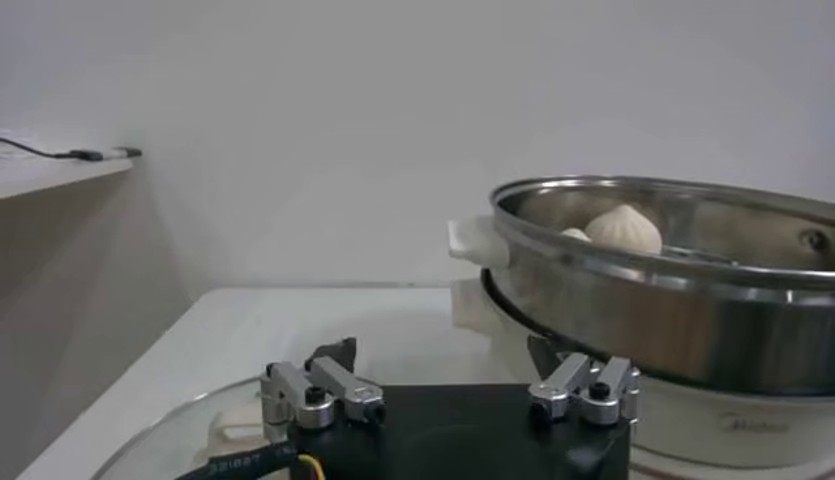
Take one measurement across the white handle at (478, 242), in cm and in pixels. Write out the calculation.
Real span ≈ 4.3 cm
Endpoints: (449, 242), (506, 242)
Span in the image = 506 - 449 = 57 px
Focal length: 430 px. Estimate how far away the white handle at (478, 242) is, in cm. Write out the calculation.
Distance from the camera = focal length · real span / span in the image = 430 · 4.3 / 57 = 32.4 cm
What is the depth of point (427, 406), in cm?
16.3
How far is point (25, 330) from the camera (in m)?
0.71
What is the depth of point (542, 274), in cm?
28.6
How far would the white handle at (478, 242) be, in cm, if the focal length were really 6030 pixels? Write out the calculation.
Distance from the camera = focal length · real span / span in the image = 6030 · 4.3 / 57 = 454.9 cm
